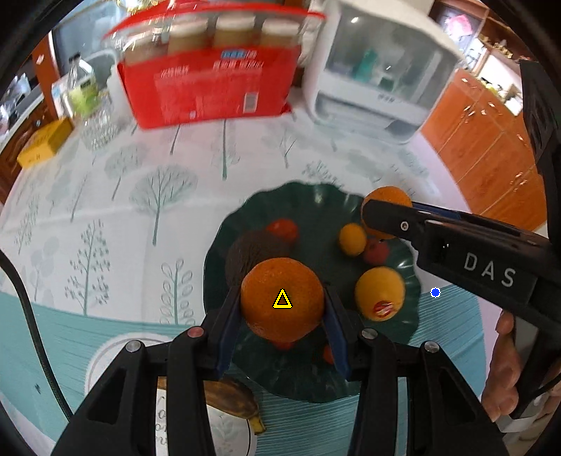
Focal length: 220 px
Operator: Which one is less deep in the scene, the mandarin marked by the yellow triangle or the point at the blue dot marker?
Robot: mandarin marked by the yellow triangle
